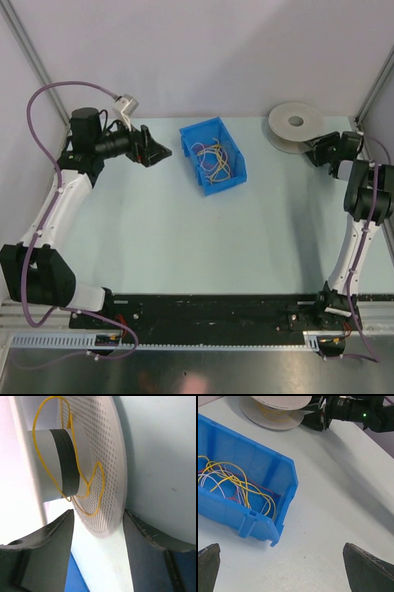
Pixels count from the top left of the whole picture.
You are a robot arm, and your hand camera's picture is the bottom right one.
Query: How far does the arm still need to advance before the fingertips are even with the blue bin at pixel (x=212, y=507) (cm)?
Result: 18.0 cm
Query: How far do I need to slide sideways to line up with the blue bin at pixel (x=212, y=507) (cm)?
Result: 12.5 cm to the left
